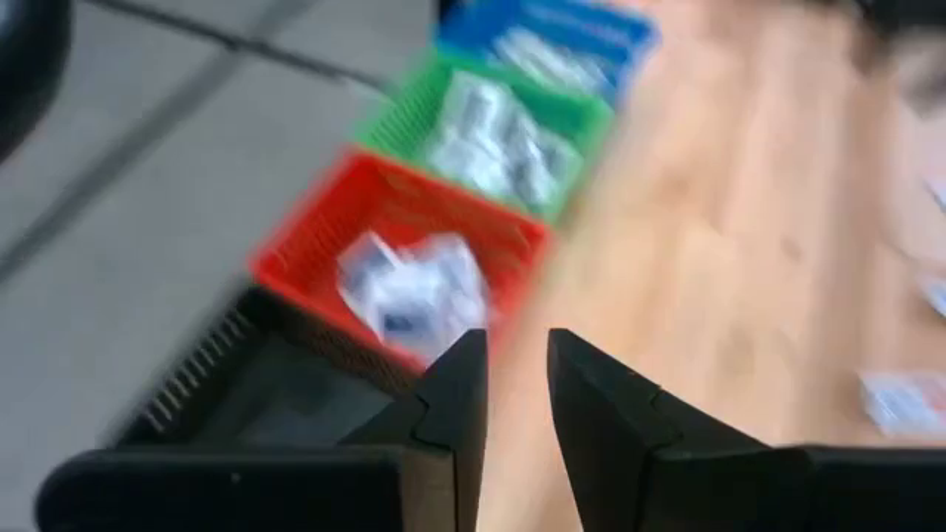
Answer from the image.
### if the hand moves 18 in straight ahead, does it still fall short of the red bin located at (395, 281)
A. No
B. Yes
A

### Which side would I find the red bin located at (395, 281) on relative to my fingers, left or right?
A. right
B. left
B

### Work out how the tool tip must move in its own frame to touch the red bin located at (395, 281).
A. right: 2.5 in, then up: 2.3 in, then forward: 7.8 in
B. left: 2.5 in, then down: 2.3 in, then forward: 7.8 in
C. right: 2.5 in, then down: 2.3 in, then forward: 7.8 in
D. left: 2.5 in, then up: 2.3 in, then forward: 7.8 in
B

